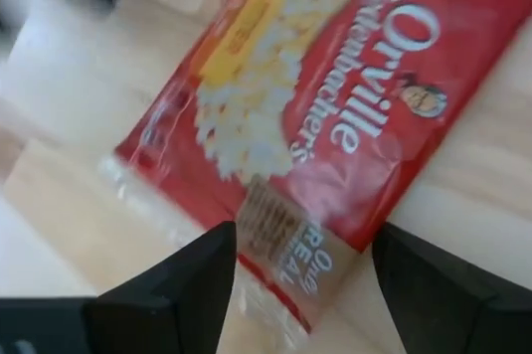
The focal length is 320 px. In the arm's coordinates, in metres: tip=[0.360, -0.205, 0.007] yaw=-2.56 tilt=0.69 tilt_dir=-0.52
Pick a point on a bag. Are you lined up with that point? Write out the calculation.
Bag: at (301, 149)
Spot straight below the gripper: (307, 236)
Error right in the picture ≈ 0.000 m
Error up in the picture ≈ 0.029 m
Picture right, in the arm's axes = (cos(yaw), sin(yaw)) = (cos(-2.56), sin(-2.56)) = (-0.836, -0.549)
Picture up, in the arm's axes = (-sin(yaw), cos(yaw)) = (0.549, -0.836)
Move = error right × picture right + error up × picture up = 0.000 × (-0.836, -0.549) + 0.029 × (0.549, -0.836) = (0.016, -0.024) m
New position = tip + move = (0.360, -0.205) + (0.016, -0.024) = (0.376, -0.229) m
Distance to move = √(0.016² + (-0.024)²) = 0.029 m
Lined up (within 0.02 m)? 0.029 ≥ 0.02, so no
